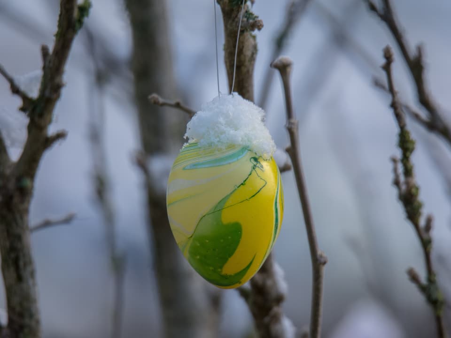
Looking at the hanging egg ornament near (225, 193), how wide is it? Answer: About 1.6 inches
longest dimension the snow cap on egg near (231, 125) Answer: About 1.1 inches
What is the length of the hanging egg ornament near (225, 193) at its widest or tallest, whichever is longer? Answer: About 2.6 inches
